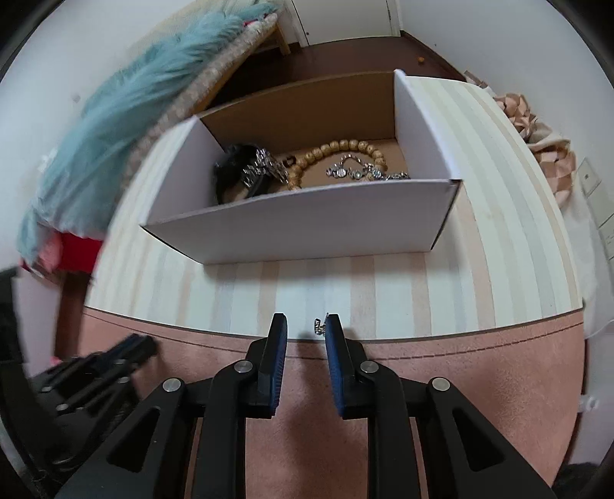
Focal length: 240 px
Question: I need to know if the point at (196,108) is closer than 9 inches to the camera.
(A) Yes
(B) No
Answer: (B)

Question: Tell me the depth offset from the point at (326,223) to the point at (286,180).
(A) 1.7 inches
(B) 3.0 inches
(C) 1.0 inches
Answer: (B)

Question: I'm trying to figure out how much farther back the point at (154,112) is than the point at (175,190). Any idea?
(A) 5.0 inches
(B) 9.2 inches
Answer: (B)

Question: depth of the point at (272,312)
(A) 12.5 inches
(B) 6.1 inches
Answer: (B)

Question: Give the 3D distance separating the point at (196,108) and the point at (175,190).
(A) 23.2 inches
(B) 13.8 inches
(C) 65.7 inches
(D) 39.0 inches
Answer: (A)

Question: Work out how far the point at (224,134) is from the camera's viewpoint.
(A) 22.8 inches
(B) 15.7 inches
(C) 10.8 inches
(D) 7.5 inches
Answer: (D)

